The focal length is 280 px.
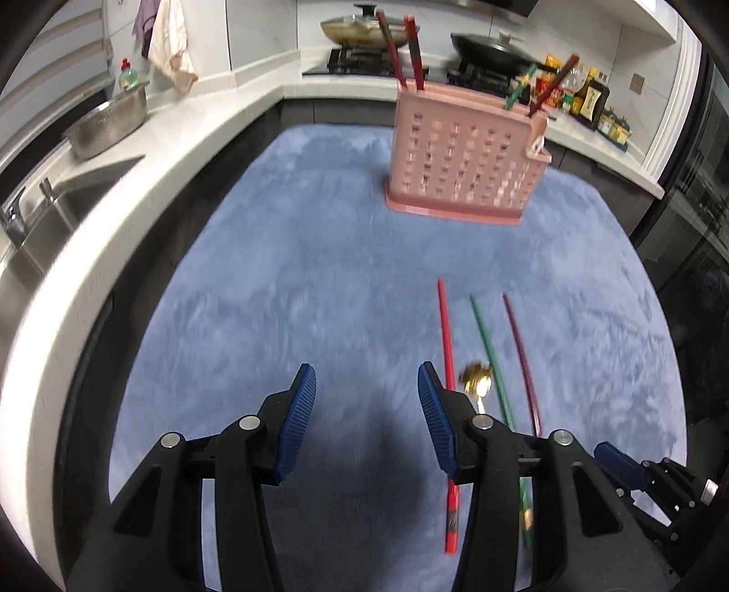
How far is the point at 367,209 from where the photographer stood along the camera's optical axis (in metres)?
0.322

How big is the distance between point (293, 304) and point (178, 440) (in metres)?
0.187

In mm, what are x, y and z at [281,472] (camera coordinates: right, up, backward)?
(-23, -49, -63)

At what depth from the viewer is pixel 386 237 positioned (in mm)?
297

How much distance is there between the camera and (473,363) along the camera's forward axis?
220mm

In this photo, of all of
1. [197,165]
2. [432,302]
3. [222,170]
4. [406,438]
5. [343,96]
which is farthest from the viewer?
[343,96]

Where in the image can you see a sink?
(41, 218)

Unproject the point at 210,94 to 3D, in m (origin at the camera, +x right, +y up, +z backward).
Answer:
(-0.422, 0.549, -0.526)

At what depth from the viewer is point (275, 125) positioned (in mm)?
597

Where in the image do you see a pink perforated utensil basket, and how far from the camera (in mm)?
[464, 164], 266 mm

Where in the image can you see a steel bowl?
(106, 125)

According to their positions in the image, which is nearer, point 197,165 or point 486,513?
point 486,513

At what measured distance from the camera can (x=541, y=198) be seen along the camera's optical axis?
378mm

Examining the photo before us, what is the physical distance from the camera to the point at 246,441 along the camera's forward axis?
0.066 m

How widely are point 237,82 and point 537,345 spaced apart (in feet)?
2.753

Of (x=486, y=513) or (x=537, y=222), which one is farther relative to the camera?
(x=537, y=222)

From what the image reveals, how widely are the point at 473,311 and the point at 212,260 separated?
0.273 m

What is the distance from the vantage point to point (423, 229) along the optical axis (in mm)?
308

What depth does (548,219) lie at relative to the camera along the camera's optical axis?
1.136 feet

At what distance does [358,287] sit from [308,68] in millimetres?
847

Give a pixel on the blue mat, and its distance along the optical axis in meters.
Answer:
(318, 273), 0.266 meters

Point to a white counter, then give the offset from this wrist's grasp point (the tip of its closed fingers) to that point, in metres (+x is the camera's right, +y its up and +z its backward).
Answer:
(151,154), offset (-0.348, 0.264, -0.181)
